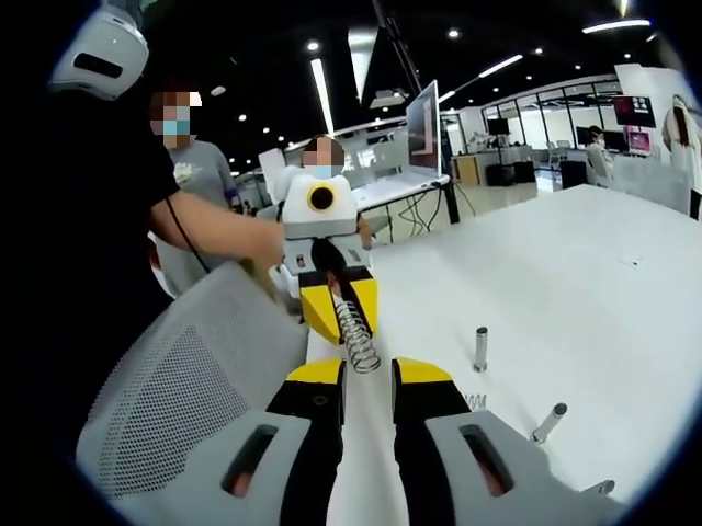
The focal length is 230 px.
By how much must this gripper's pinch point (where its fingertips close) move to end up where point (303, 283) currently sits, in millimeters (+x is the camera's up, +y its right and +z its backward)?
(42, -48, -46)

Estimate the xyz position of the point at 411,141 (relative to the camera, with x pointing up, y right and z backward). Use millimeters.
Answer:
(386, 167, -699)

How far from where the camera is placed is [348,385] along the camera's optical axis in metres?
0.24

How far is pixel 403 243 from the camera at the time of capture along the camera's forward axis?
0.62 metres

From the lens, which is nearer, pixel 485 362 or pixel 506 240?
pixel 485 362

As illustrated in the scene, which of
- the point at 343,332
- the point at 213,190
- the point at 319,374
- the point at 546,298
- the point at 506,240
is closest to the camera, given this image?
the point at 319,374

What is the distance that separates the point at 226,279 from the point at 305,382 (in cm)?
26.0

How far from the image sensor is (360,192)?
71.6 centimetres

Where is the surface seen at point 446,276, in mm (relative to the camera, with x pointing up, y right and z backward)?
(-36, 155, -404)

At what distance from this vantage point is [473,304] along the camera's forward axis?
310 millimetres

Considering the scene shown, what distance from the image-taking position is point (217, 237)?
0.986ft

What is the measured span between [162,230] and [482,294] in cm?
53.8

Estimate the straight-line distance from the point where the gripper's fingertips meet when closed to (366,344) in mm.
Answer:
12

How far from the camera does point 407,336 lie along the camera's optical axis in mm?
294

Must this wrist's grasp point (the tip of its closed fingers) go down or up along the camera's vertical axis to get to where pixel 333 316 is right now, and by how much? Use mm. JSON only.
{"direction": "up", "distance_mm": 23}

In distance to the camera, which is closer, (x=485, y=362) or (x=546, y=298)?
(x=485, y=362)

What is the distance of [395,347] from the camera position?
282 millimetres

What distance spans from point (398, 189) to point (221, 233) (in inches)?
16.49

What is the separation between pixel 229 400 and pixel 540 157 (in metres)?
6.59

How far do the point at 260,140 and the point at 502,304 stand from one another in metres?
5.87

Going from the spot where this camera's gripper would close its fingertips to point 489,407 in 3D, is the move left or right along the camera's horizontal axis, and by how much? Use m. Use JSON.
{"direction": "right", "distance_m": 0.116}

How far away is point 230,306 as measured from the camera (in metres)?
0.26

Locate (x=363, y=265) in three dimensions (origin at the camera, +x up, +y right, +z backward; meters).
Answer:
(-0.007, 0.001, -0.199)

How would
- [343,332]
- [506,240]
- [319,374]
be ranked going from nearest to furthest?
[319,374]
[343,332]
[506,240]

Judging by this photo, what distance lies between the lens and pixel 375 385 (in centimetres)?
23.3

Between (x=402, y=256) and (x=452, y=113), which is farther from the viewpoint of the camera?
(x=452, y=113)

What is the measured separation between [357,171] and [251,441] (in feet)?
19.12
